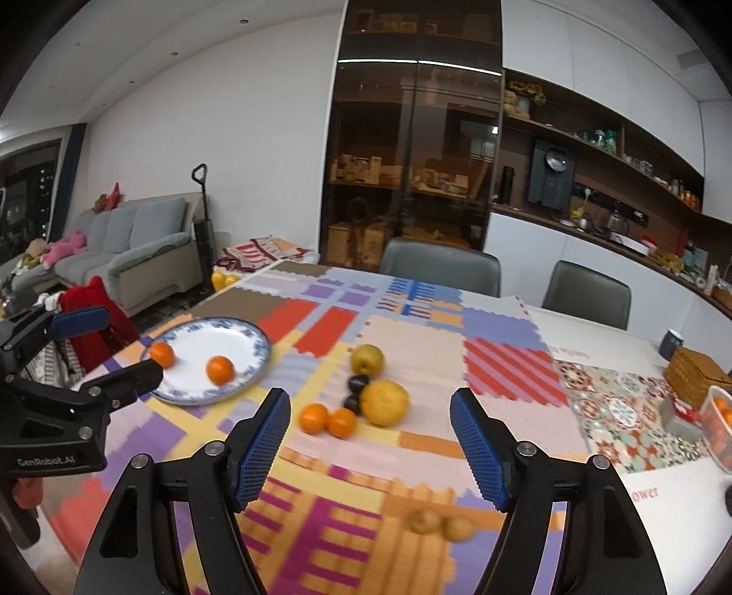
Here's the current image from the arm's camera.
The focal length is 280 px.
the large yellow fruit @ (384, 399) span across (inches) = 2.1
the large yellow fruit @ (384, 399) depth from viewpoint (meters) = 0.289
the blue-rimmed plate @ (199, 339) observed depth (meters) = 0.402
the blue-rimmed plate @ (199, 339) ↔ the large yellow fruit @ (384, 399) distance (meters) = 0.320
